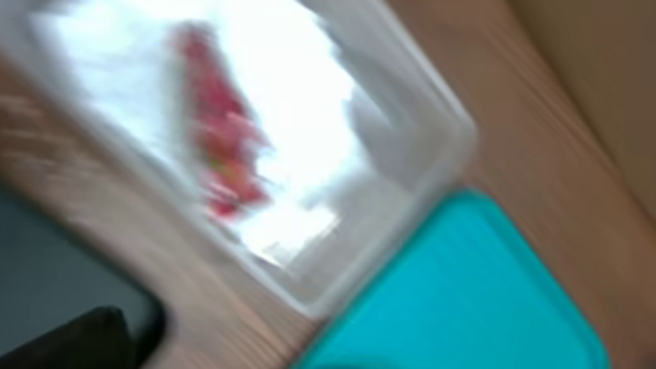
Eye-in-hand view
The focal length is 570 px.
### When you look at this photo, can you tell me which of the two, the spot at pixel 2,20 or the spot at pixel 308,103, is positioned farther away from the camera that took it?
spot at pixel 308,103

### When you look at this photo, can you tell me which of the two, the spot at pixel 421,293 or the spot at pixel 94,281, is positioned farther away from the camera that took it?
spot at pixel 421,293

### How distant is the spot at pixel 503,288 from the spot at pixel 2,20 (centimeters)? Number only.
47.3

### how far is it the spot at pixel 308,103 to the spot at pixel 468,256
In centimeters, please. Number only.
22.2

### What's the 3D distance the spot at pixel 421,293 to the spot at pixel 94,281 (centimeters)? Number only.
26.9

